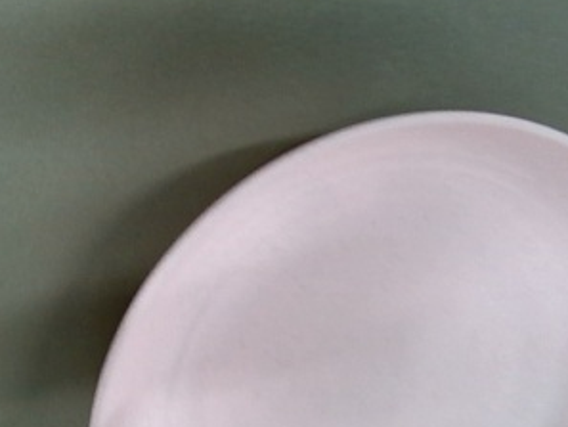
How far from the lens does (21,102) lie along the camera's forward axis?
199 millimetres

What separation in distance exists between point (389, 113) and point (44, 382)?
0.435 ft

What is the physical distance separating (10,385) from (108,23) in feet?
0.359

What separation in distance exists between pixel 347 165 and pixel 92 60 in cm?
7.9

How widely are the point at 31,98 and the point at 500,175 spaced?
0.142m

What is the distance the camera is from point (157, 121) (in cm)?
21.1

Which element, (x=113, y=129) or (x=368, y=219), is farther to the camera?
(x=368, y=219)

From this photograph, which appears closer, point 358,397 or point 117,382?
point 117,382

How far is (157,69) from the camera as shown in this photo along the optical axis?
0.685 ft

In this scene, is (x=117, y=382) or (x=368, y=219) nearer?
(x=117, y=382)

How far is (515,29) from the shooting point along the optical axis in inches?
9.38

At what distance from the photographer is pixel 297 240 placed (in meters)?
0.227

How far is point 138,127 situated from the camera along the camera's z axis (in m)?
0.210

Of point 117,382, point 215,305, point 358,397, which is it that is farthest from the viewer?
point 358,397

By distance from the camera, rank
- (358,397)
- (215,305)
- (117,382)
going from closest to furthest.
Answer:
1. (117,382)
2. (215,305)
3. (358,397)

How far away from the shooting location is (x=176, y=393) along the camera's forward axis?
0.225m

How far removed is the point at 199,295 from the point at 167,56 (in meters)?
0.070

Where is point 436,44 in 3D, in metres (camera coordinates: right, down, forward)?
(0.046, -0.051, 0.232)

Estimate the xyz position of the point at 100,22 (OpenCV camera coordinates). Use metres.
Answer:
(-0.051, -0.053, 0.202)

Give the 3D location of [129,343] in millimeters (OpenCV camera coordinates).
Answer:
(-43, 36, 199)

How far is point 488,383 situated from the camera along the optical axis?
25.8 cm

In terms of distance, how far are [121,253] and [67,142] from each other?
0.036m

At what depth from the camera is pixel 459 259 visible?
0.804ft
